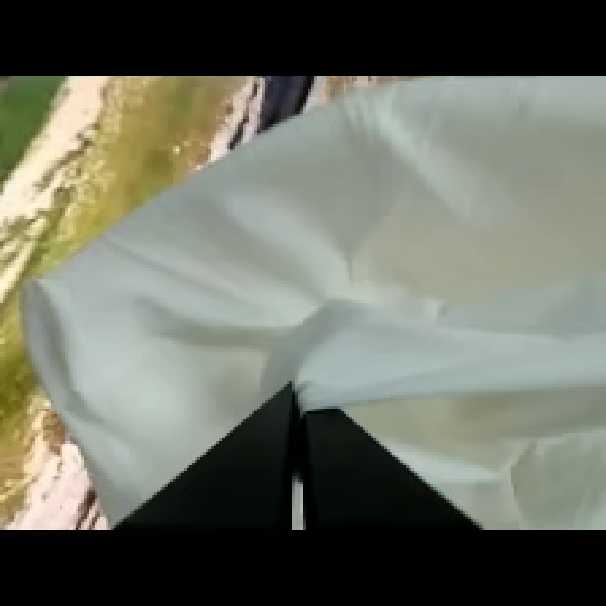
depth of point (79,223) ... 9 in
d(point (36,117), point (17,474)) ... 5 in
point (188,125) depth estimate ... 9 in
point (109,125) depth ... 9 in
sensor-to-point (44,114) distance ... 8 in
